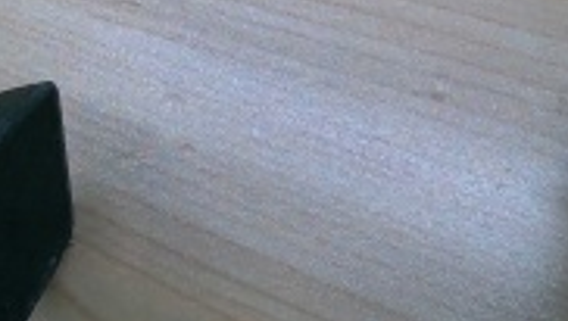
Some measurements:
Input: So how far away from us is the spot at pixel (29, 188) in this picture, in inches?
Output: 3.2 in
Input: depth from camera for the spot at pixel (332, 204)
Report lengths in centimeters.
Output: 10.4 cm
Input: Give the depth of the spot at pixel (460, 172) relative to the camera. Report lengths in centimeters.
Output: 10.5 cm
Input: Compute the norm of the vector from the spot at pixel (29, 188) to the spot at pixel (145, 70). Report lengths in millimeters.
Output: 37 mm
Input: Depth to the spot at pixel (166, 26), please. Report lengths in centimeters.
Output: 11.5 cm
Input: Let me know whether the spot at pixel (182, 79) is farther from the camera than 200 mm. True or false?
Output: false
